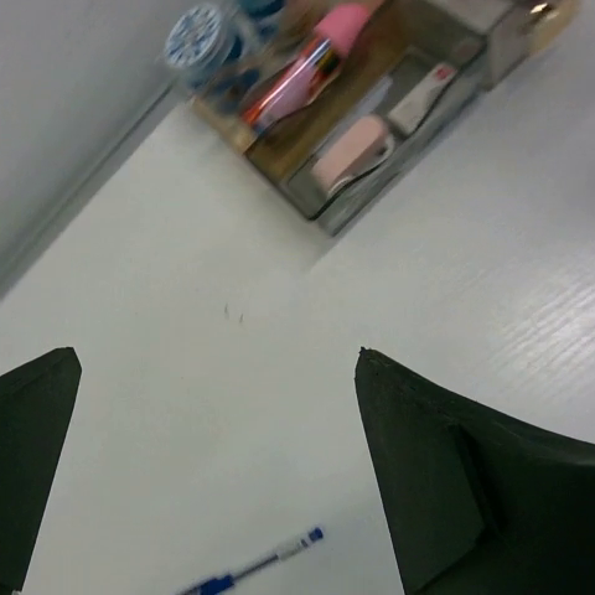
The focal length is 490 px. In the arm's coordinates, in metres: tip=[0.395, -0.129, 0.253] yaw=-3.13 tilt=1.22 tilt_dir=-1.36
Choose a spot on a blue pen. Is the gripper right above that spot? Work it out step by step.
Blue pen: pixel (260, 564)
Going straight down, the gripper lands at: (387, 408)
Gap right in the image ≈ -0.108 m
Gap up in the image ≈ -0.112 m
Image right, in the arm's axes = (cos(yaw), sin(yaw)) = (cos(-3.13), sin(-3.13)) = (-1.000, -0.012)
Image up, in the arm's axes = (-sin(yaw), cos(yaw)) = (0.012, -1.000)
Move = gap right × image right + gap up × image up = -0.108 × (-1.000, -0.012) + (-0.112) × (0.012, -1.000) = (0.107, 0.113) m
Target = tip + move = (0.395, -0.129) + (0.107, 0.113) = (0.502, -0.016) m
Length of the move = √(0.107² + 0.113²) = 0.156 m
Lined up (within 0.02 m)? 0.156 ≥ 0.02, so no
